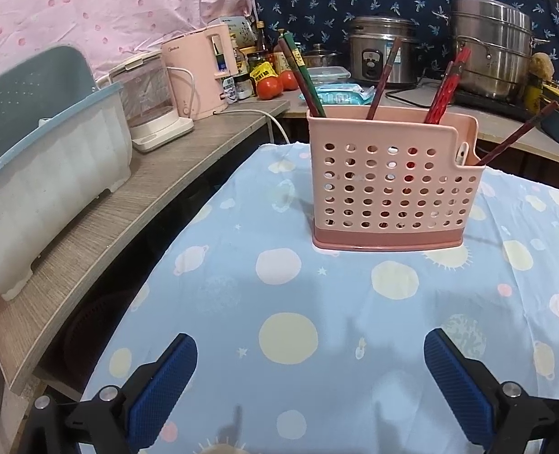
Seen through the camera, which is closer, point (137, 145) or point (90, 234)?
point (90, 234)

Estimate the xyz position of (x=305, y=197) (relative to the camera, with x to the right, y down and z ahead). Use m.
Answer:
(0.036, -0.041, 0.387)

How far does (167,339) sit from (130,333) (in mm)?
52

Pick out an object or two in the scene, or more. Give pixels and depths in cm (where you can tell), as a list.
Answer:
- white tub [31,188]
- wooden counter [95,247]: 31.6 cm
- pink perforated holder [392,192]: 25.4 cm
- light blue tablecloth [335,319]: 23.9 cm
- pink kettle [199,70]: 61.1 cm

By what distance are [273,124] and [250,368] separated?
0.543 m

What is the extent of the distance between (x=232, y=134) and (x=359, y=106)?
0.322 m

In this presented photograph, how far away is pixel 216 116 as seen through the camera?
0.670 meters

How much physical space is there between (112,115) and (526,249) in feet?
2.106

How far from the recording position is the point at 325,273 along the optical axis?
0.282 meters

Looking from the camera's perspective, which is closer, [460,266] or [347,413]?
[347,413]

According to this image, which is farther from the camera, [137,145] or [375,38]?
[375,38]

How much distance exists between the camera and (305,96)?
254mm

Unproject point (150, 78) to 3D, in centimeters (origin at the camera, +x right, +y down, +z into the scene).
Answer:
(-32.1, -36.6, 56.2)

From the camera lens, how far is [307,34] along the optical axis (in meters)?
1.048

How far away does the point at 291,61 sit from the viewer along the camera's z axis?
0.238m

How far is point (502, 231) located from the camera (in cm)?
28.7

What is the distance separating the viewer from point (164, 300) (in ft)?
0.939

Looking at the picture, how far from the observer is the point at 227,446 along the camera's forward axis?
16.4 cm
